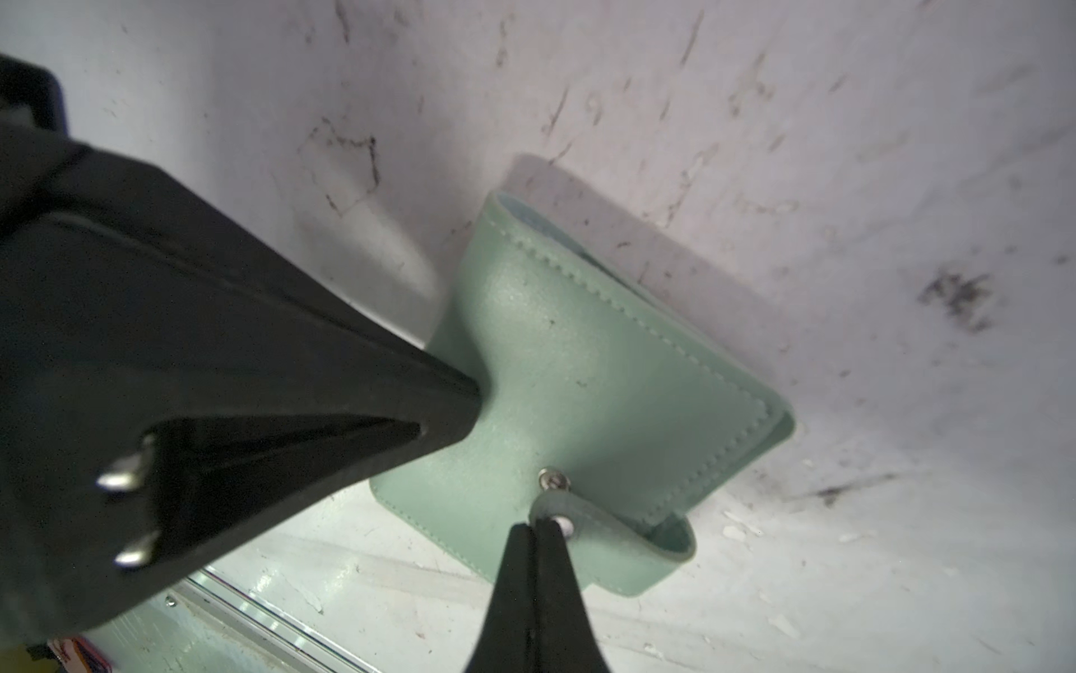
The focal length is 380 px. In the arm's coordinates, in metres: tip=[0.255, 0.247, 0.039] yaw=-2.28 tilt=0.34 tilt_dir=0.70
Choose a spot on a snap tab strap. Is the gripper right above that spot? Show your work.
Snap tab strap: at (616, 542)
Spot straight below the gripper: (547, 509)
Offset right in the picture ≈ 0.019 m
Offset up in the picture ≈ 0.001 m
Picture right, in the arm's axes = (cos(yaw), sin(yaw)) = (cos(-2.28), sin(-2.28)) = (-0.651, -0.759)
Picture up, in the arm's axes = (-sin(yaw), cos(yaw)) = (0.759, -0.651)
Move = offset right × picture right + offset up × picture up = 0.019 × (-0.651, -0.759) + 0.001 × (0.759, -0.651) = (-0.012, -0.015) m
Target = tip + move = (0.255, 0.247) + (-0.012, -0.015) = (0.243, 0.232) m
Length of the move = √((-0.012)² + (-0.015)²) = 0.019 m
Lined up (within 0.02 m)? 0.019 < 0.02, so yes
